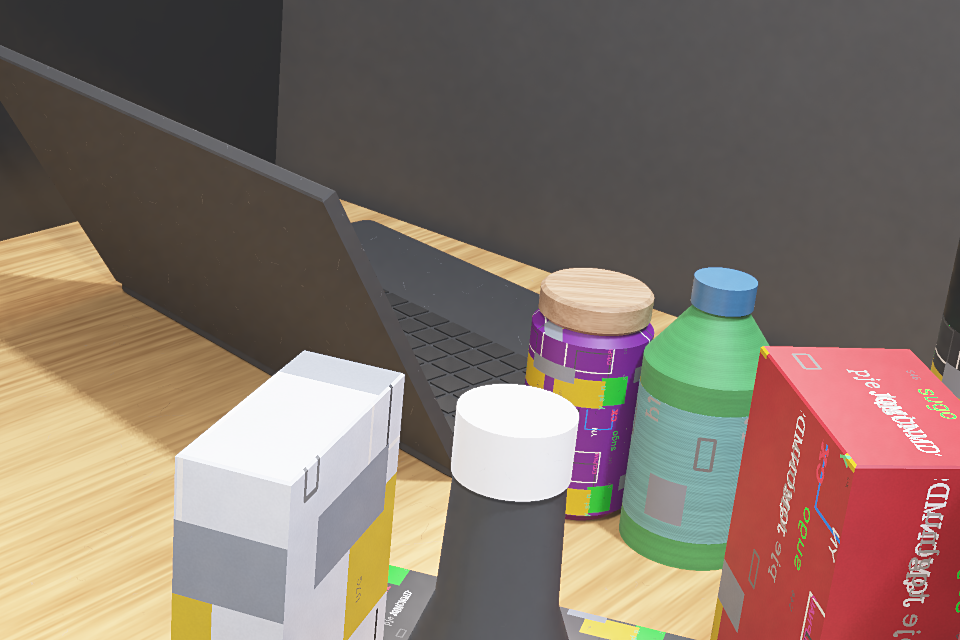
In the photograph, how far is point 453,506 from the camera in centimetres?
40.1

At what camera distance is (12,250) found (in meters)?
1.093

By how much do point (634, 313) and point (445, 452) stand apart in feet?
0.417

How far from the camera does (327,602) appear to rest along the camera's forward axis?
497 mm

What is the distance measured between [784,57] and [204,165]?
404 millimetres

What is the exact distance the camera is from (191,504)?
0.461 m

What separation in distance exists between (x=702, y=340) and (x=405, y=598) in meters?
0.182

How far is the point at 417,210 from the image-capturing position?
1.226 metres

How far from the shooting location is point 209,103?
1225 millimetres

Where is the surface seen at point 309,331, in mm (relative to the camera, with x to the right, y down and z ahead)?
(-89, 6, 847)

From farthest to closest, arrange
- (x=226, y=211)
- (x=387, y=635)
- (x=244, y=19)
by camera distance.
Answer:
(x=244, y=19) > (x=226, y=211) > (x=387, y=635)

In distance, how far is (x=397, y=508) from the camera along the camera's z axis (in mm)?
816

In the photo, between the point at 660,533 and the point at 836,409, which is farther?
the point at 660,533

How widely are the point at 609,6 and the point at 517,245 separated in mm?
192

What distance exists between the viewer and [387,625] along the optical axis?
702 mm

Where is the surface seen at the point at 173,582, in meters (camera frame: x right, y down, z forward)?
(-0.089, 0.076, 0.473)

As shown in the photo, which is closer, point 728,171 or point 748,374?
point 748,374

